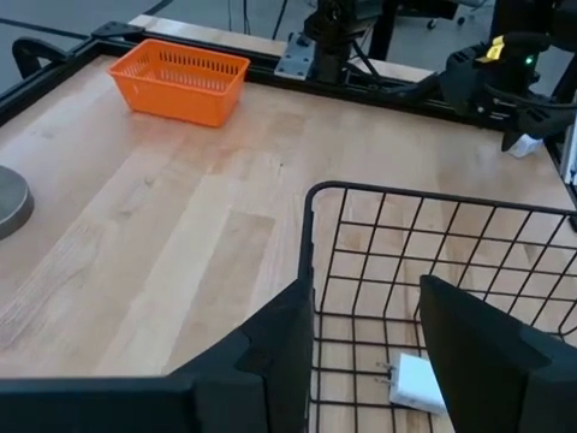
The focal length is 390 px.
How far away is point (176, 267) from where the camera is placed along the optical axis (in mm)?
367

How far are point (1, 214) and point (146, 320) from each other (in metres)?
0.173

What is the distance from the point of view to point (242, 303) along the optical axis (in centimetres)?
34.4

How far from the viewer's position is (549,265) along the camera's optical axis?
39.5 cm

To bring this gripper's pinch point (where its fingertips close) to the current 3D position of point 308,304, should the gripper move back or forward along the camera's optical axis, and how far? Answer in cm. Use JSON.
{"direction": "back", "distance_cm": 1.8}

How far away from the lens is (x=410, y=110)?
0.596 m

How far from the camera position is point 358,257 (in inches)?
15.28

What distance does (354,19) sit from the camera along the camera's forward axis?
0.535 m

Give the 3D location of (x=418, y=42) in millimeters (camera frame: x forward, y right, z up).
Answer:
(2921, 1010, 1343)

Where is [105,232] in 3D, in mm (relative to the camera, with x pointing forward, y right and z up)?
(391, -174, -16)

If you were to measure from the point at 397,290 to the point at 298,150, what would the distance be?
0.755ft

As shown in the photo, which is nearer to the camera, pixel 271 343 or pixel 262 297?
pixel 271 343

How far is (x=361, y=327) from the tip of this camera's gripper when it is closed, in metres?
0.240

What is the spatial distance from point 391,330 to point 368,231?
11.8 cm

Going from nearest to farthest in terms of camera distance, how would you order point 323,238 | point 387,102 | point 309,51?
point 323,238 < point 387,102 < point 309,51

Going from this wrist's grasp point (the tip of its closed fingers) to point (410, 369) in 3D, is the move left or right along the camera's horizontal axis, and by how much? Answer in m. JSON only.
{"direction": "right", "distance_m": 0.057}

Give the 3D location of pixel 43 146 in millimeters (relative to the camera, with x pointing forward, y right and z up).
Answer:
(474, -278, 80)

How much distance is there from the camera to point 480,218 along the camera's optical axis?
440mm

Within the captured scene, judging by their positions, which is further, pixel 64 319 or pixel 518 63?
pixel 518 63

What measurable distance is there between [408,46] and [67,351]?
3.098 metres

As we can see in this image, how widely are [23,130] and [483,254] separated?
1.806ft

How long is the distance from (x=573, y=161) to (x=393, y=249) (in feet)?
1.078

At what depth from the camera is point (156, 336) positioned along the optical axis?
31.8 centimetres

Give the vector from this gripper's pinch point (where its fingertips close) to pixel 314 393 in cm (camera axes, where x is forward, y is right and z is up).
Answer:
(18.4, -0.1, -11.4)

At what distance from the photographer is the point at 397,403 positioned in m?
0.280

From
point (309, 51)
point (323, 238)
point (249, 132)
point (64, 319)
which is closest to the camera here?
point (64, 319)

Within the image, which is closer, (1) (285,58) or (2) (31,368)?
(2) (31,368)
